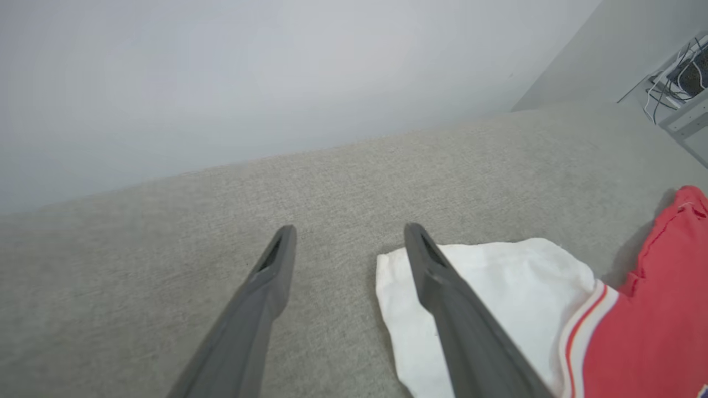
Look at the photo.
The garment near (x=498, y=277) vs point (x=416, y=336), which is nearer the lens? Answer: Point (x=416, y=336)
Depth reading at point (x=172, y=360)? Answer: 14.4 cm
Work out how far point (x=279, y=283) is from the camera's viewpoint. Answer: 8.4 cm
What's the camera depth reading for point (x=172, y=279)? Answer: 17.3 cm
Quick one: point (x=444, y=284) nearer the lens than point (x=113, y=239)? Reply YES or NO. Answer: YES
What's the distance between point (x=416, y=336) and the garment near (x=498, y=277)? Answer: 8.5 cm
